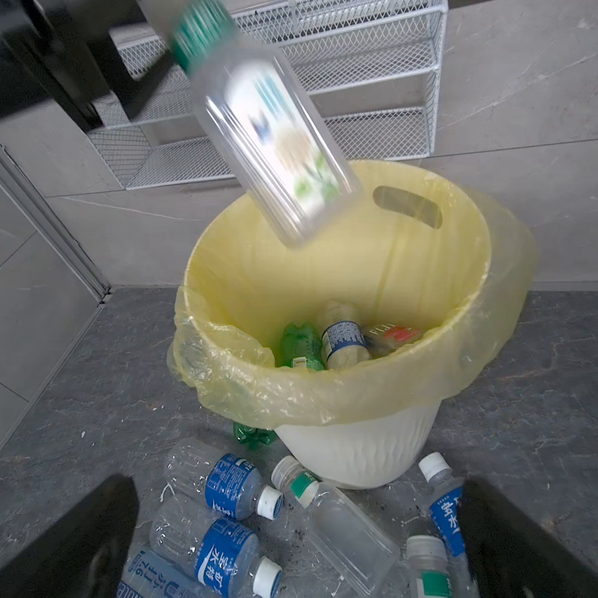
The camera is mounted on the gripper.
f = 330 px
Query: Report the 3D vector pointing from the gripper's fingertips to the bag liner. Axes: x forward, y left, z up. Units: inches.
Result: (4.9, 1.1, 0.0)
